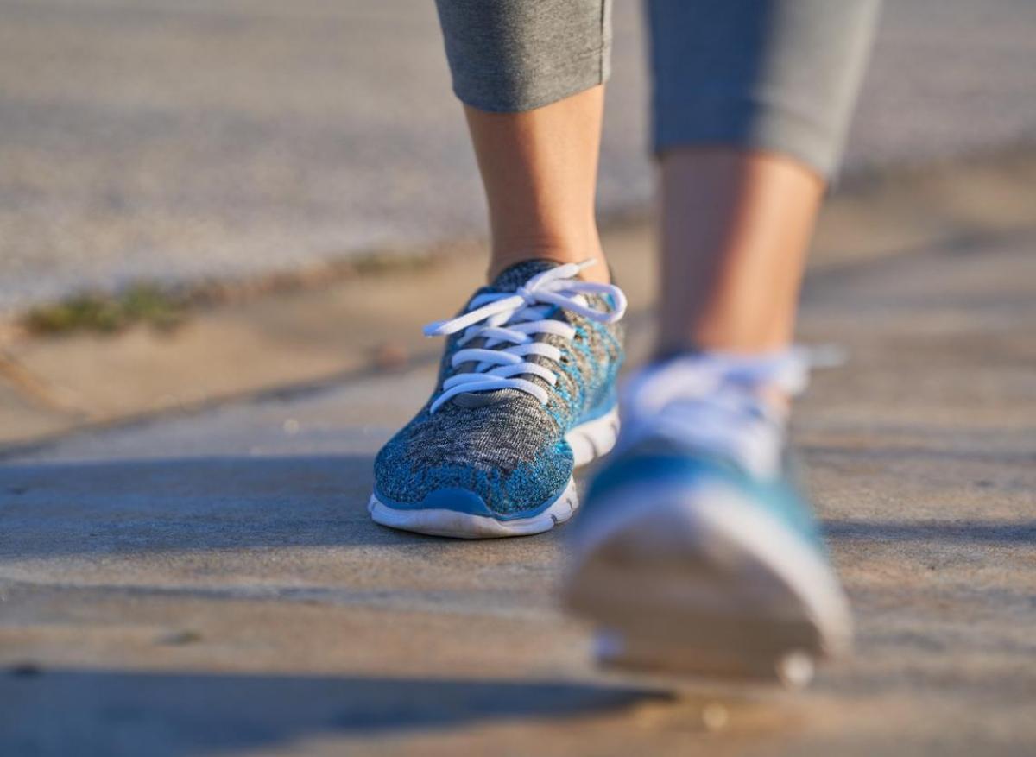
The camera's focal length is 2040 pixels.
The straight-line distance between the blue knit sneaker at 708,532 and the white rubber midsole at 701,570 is 14 mm.
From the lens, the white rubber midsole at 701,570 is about 722 mm away.
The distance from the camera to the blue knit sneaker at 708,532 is 721 mm.
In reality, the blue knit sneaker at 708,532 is 87 mm wide.
